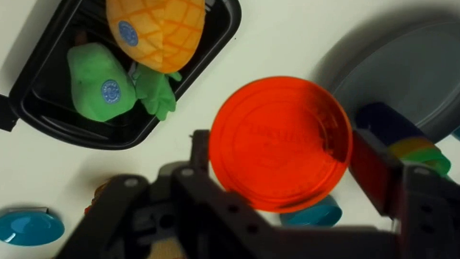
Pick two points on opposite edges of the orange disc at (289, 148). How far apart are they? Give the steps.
Real span ≈ 6.5 cm
Edge pixels: (223, 103), (338, 182)
Apparent span = √((338 - 223)² + (182 - 103)²) = 140 px
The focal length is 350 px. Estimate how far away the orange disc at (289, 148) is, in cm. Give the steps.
Distance from the camera = focal length · real span / apparent span = 350 · 6.5 / 140 = 16.2 cm
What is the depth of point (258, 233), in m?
0.086
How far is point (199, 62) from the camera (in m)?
0.377
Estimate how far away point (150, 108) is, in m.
0.377
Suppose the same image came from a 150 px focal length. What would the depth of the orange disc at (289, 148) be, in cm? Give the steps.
Distance from the camera = focal length · real span / apparent span = 150 · 6.5 / 140 = 7.0 cm
